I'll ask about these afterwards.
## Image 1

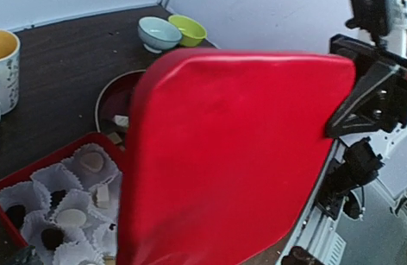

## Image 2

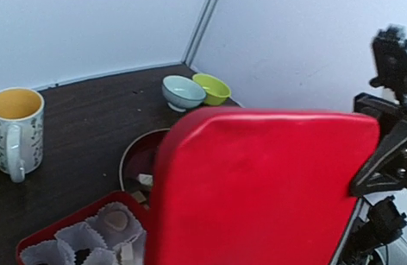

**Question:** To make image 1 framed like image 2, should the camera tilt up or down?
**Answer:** Up.

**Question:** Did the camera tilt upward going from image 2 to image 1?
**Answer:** No.

